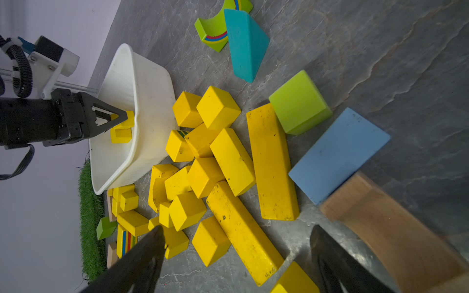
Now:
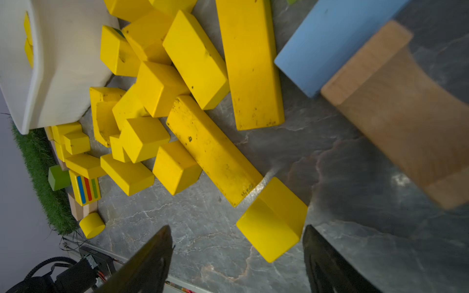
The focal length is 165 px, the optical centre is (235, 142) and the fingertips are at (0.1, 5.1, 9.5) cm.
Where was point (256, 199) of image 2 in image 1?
[278, 282]
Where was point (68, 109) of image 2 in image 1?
[131, 177]
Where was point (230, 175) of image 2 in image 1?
[255, 255]
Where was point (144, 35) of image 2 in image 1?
[198, 140]
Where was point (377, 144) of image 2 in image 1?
[372, 250]
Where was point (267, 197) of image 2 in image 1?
[287, 281]
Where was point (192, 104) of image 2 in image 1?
[228, 190]
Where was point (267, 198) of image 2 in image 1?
[287, 283]
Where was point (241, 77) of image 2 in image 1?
[265, 180]
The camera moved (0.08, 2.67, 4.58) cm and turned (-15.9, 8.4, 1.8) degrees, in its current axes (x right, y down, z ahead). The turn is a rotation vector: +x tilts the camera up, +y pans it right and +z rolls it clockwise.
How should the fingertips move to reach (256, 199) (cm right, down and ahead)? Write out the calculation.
In image 1: (278, 282)
Lens distortion: small, but non-square pixels can throw off triangulation
Estimated depth ≈ 10.1 cm
Right of the camera ≈ 1.3 cm
Down from the camera ≈ 3.3 cm
Offset = (right, down, depth) - fingertips = (1.3, 3.3, 10.1) - (0.1, 5.1, 9.5) = (1.2, -1.8, 0.6) cm
If I closed now, would that point be between the fingertips? maybe
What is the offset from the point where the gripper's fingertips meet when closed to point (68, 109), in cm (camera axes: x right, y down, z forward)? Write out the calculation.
In image 1: (131, 177)
Lens distortion: small
With the camera's turn undone = (131, 177) rotated by (15.9, -8.4, -1.8) degrees = (97, 136)
Shift in x = 97 - 68 = 29 px
Pixels from centre = 97 - 235 = -138 px
Depth = (focal length * move right - pixels from centre * move ahead) / shift = (165 * 0.08 - (-138) * 4.58) / 29 = (13.2 - (-632.04)) / 29 = 645.24 / 29 = 22.2 cm
Right of the camera ≈ -22.7 cm
Down from the camera ≈ -4.1 cm
Offset = (right, down, depth) - fingertips = (-22.7, -4.1, 22.2) - (0.1, 5.1, 9.5) = (-22.8, -9.2, 12.7) cm
If I closed now, would that point be between the fingertips? no
